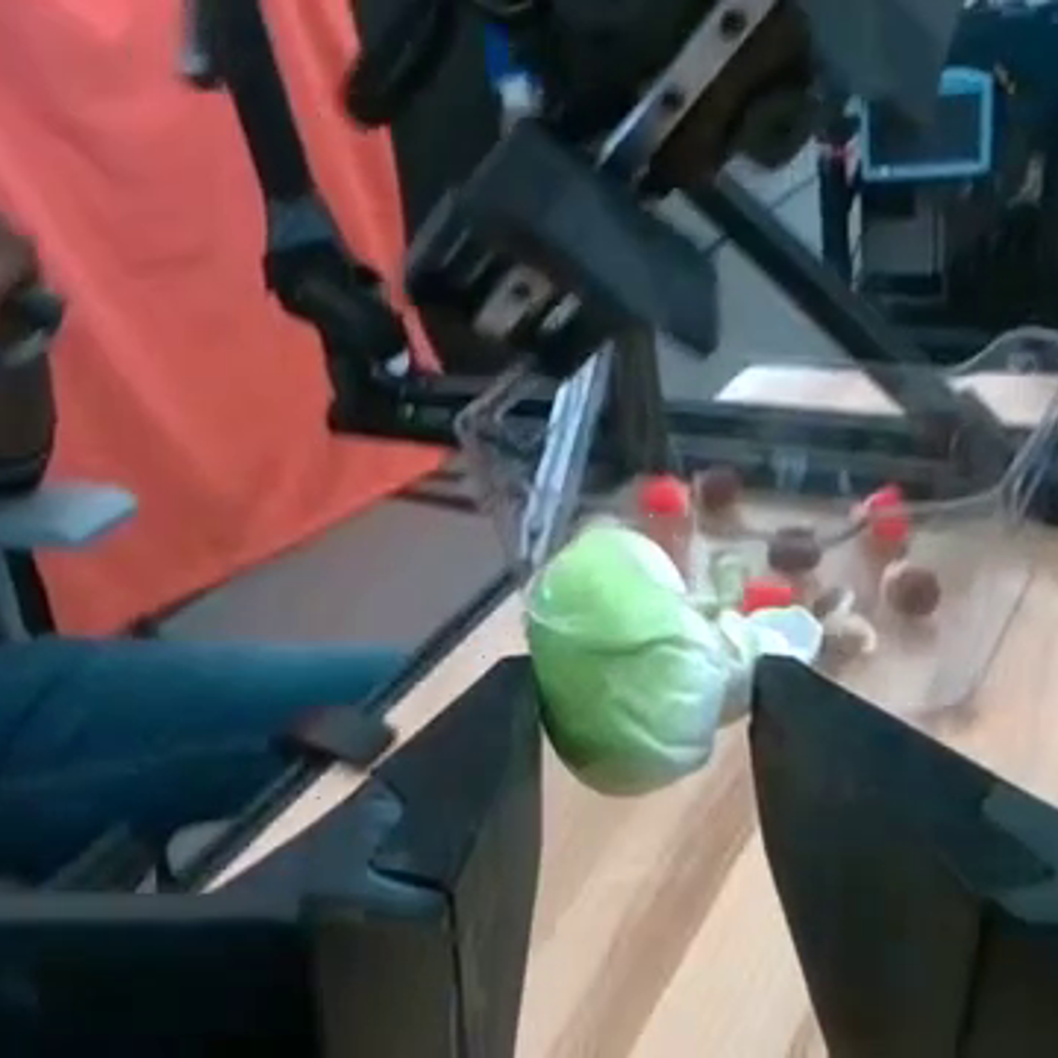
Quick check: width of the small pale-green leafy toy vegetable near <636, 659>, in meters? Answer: Approximately 0.025 m
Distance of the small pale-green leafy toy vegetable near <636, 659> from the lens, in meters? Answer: Approximately 0.092 m
